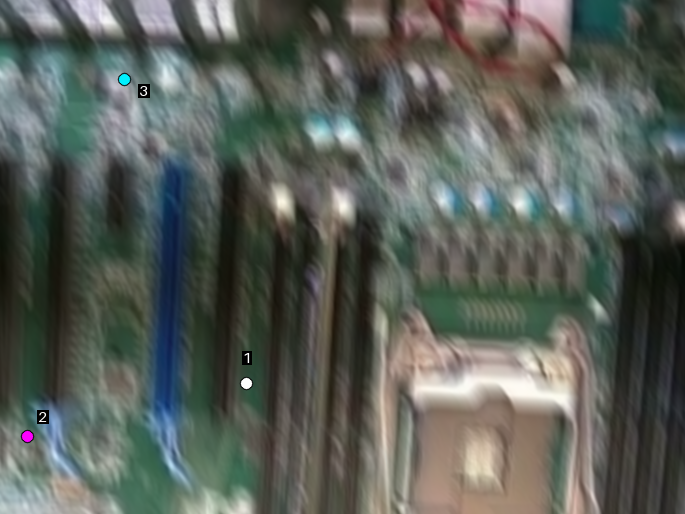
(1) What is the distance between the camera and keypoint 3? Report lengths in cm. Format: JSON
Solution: {"estimate_cm": 26}
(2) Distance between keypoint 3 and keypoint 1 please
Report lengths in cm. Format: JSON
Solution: {"estimate_cm": 12}
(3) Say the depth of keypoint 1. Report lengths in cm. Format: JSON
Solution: {"estimate_cm": 26}
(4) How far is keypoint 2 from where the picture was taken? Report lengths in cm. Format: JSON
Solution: {"estimate_cm": 26}
